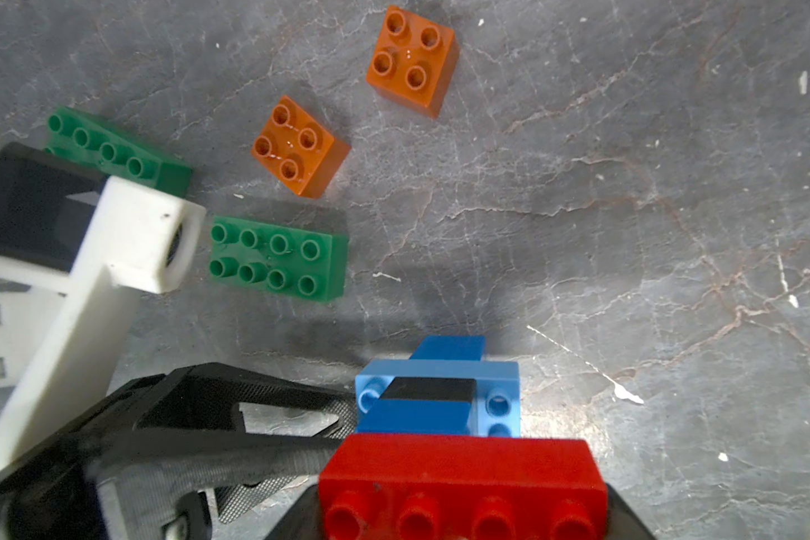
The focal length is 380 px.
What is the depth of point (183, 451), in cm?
10.6
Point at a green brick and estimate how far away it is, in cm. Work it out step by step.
Pixel: (290, 262)
Opposite edges: (271, 292), (282, 227)
Size in the image = √((282 − 271)² + (292 − 227)²) = 66 px
True size ≈ 3.0 cm
Distance = focal length × true size ÷ size in the image = 380 × 3.0 ÷ 66 = 17.3 cm
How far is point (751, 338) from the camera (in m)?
0.179
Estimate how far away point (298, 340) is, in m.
0.210
